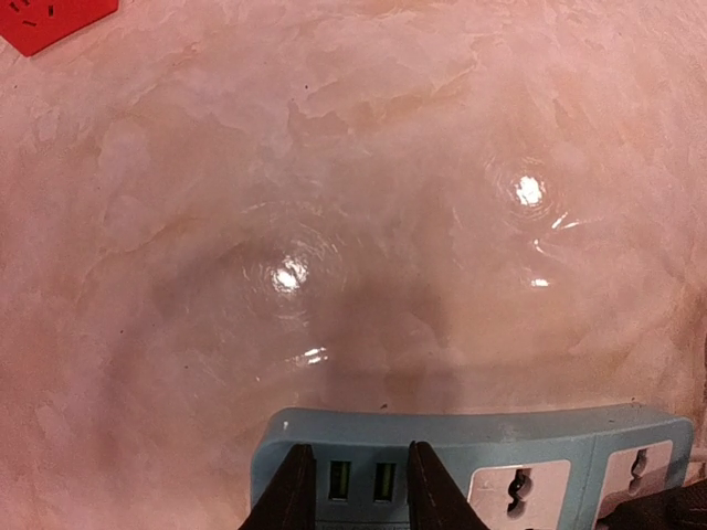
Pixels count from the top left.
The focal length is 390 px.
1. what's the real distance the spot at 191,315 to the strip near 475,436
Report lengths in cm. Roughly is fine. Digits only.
10
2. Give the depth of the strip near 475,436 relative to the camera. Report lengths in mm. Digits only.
103
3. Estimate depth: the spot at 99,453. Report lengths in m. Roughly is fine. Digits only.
0.12
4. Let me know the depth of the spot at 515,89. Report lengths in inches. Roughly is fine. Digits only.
6
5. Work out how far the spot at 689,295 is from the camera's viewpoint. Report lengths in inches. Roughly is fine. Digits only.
5
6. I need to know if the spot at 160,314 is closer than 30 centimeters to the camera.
yes
